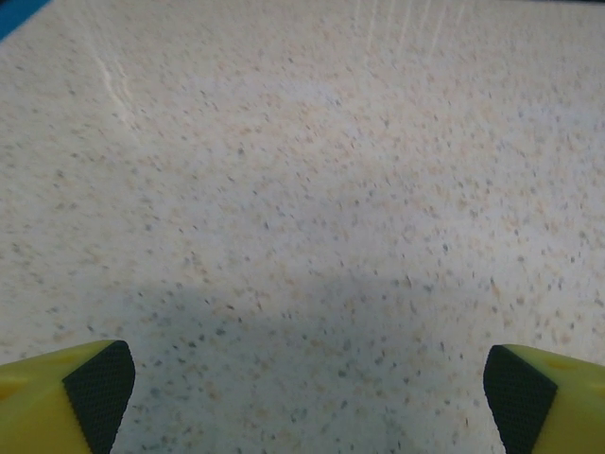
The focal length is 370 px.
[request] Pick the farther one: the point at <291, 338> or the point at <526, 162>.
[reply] The point at <526, 162> is further away.
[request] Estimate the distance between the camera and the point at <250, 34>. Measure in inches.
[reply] It's 12.1 inches away.
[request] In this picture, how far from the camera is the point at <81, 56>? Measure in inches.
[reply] Roughly 11.3 inches.
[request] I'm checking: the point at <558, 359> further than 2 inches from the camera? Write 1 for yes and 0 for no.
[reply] 1
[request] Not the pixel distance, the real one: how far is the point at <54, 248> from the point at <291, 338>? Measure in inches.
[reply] Around 5.0 inches.
